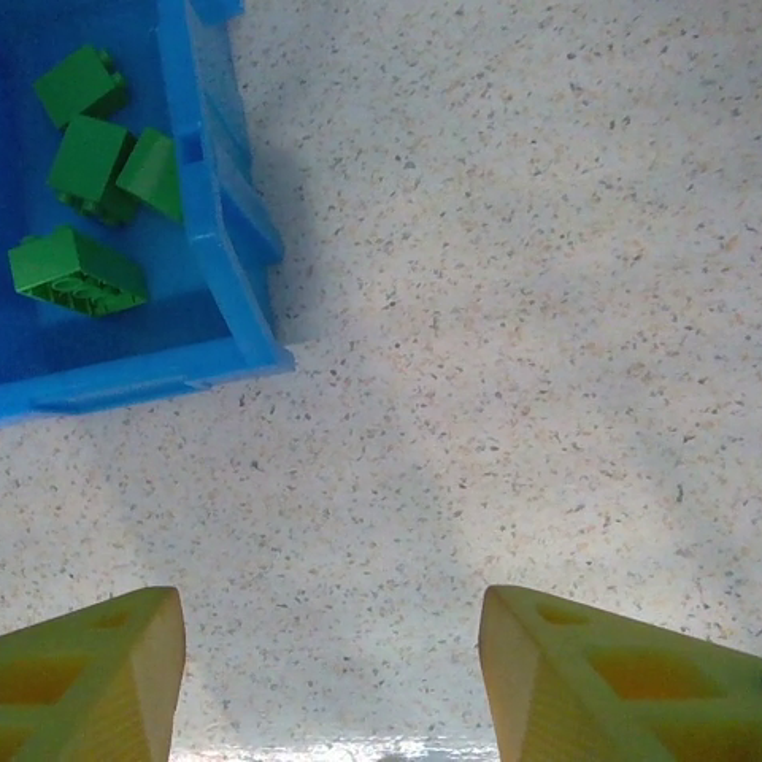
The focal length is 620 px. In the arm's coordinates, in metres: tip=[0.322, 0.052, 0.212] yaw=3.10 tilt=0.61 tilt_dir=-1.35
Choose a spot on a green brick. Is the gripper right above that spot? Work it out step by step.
Green brick: pixel (94, 150)
Where the gripper would land: (407, 516)
Offset right in the picture ≈ -0.140 m
Offset up in the picture ≈ 0.174 m
Picture right, in the arm's axes = (cos(yaw), sin(yaw)) = (cos(3.10), sin(3.10)) = (-0.999, 0.042)
Picture up, in the arm's axes = (-sin(yaw), cos(yaw)) = (-0.042, -0.999)
Move = offset right × picture right + offset up × picture up = -0.140 × (-0.999, 0.042) + 0.174 × (-0.042, -0.999) = (0.133, -0.180) m
Goal = tip + move = (0.322, 0.052) + (0.133, -0.180) = (0.455, -0.128) m
Length of the move = √(0.133² + (-0.180)²) = 0.224 m
Lined up (within 0.02 m)? 0.224 ≥ 0.02, so no
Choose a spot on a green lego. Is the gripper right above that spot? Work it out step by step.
Green lego: pixel (62, 269)
Where the gripper would land: (407, 516)
Offset right in the picture ≈ -0.134 m
Offset up in the picture ≈ 0.106 m
Picture right, in the arm's axes = (cos(yaw), sin(yaw)) = (cos(3.10), sin(3.10)) = (-0.999, 0.042)
Picture up, in the arm's axes = (-sin(yaw), cos(yaw)) = (-0.042, -0.999)
Move = offset right × picture right + offset up × picture up = -0.134 × (-0.999, 0.042) + 0.106 × (-0.042, -0.999) = (0.129, -0.112) m
Goal = tip + move = (0.322, 0.052) + (0.129, -0.112) = (0.451, -0.060) m
Length of the move = √(0.129² + (-0.112)²) = 0.171 m
Lined up (within 0.02 m)? 0.171 ≥ 0.02, so no
